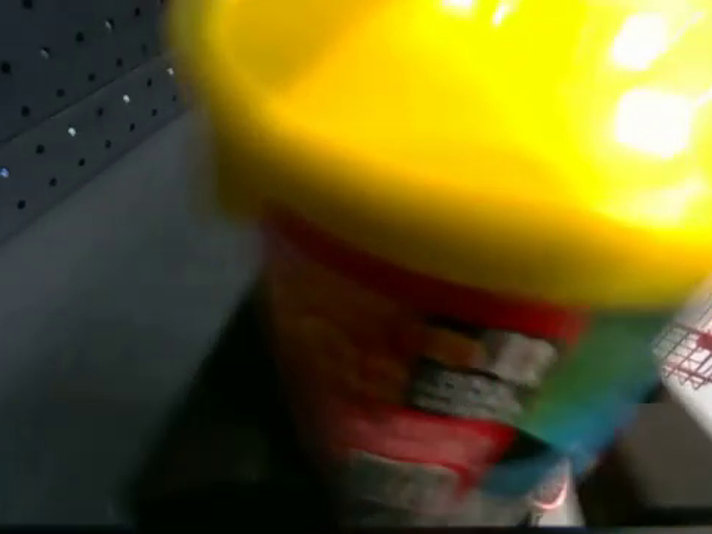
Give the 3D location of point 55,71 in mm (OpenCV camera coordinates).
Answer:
(-178, -116, 293)

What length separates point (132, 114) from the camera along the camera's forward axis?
14.09 inches

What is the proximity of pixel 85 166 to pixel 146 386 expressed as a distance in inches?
6.99

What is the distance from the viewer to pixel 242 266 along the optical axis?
11.53 inches

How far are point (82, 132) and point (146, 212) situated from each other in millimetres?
68

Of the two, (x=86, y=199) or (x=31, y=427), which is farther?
(x=86, y=199)

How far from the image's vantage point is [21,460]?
205 millimetres

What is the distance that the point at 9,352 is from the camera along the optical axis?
0.239 metres

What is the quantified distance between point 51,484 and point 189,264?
130mm

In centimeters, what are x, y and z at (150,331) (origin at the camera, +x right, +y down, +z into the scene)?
(-10.7, 3.4, 25.4)

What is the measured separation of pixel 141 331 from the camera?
0.253 meters

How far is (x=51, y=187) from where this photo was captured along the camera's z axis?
310 millimetres

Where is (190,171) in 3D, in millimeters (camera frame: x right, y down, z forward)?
(-119, -69, 353)

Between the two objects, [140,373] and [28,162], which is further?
[28,162]

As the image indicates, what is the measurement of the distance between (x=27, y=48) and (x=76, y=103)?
1.68 inches

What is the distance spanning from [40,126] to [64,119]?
0.017m

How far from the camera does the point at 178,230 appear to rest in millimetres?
309

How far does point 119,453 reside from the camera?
0.694ft

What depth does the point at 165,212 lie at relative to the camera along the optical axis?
1.048 feet

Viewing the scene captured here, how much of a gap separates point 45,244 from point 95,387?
111 millimetres

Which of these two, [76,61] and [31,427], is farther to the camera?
[76,61]
